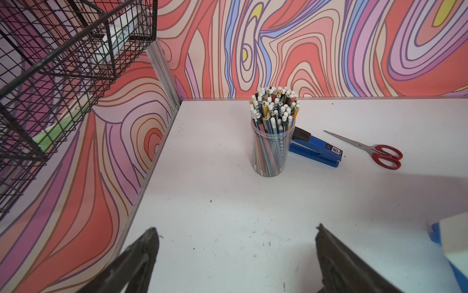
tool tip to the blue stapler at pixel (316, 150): 0.364 meters
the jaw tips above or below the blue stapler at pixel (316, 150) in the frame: below
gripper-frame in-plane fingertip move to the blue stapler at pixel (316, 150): 0.198 meters right / 0.104 meters down
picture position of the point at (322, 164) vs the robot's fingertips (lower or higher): higher
